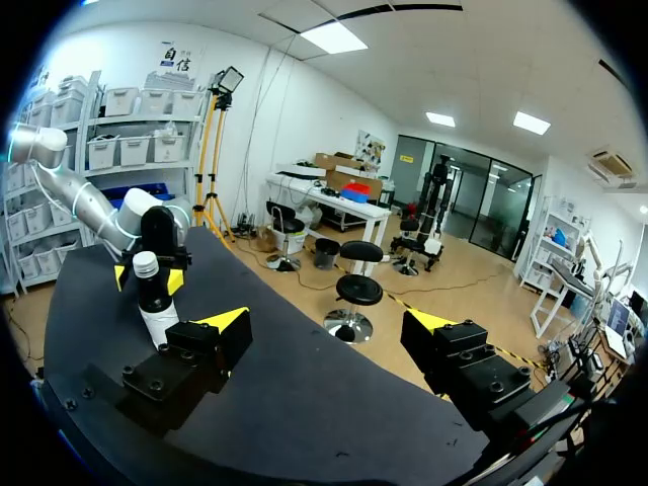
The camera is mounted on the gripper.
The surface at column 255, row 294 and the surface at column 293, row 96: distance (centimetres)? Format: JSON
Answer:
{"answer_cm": 261}
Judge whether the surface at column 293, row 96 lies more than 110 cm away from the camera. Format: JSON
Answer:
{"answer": true}
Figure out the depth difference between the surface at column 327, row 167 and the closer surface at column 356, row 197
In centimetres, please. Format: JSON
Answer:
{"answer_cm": 87}
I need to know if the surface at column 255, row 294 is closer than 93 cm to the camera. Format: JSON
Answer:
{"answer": true}
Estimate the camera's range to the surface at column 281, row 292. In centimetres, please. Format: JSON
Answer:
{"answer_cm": 168}
